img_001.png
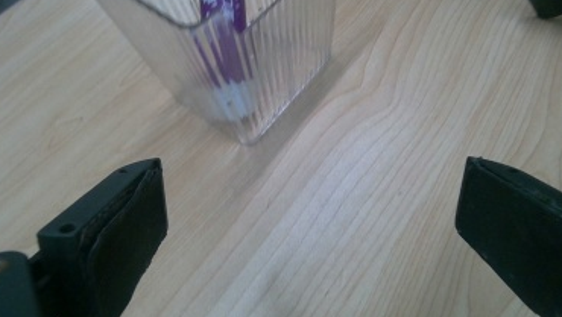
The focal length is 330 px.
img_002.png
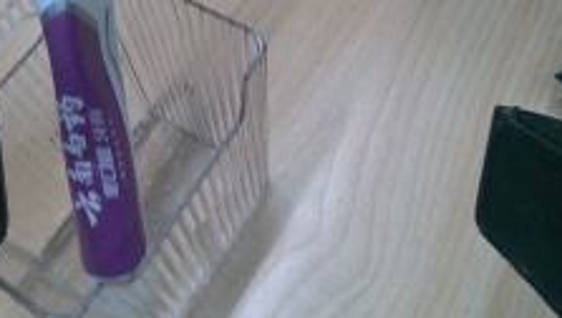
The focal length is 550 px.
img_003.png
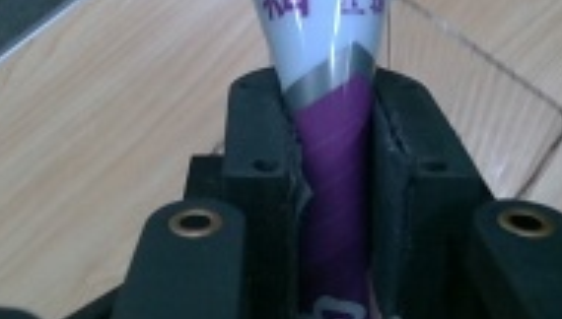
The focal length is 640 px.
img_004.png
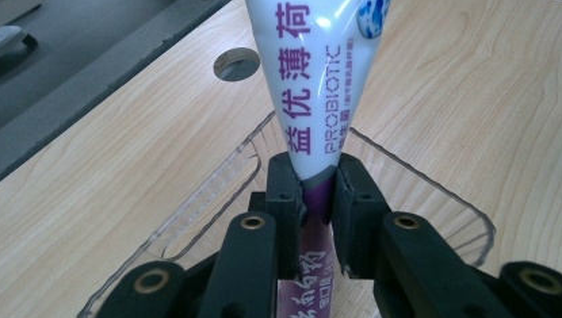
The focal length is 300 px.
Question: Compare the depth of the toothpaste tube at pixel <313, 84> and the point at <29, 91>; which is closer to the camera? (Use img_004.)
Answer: It looks like the toothpaste tube at pixel <313, 84> is nearer.

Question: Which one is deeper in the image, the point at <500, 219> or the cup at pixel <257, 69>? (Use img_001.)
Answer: My answer is the cup at pixel <257, 69>.

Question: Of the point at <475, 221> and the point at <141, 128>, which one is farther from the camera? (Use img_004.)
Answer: The point at <141, 128> is deeper.

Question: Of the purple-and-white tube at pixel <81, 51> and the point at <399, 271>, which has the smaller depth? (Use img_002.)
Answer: The purple-and-white tube at pixel <81, 51>.

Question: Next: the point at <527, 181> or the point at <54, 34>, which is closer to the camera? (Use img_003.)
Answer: It looks like the point at <527, 181> is nearer.

